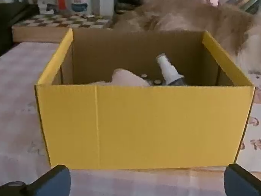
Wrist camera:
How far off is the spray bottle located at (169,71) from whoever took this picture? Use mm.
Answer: 428 mm
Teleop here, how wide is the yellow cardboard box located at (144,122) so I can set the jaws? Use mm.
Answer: 235 mm
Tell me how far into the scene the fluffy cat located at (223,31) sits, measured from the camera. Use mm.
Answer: 653 mm
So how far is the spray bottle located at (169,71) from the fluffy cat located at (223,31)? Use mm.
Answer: 296 mm
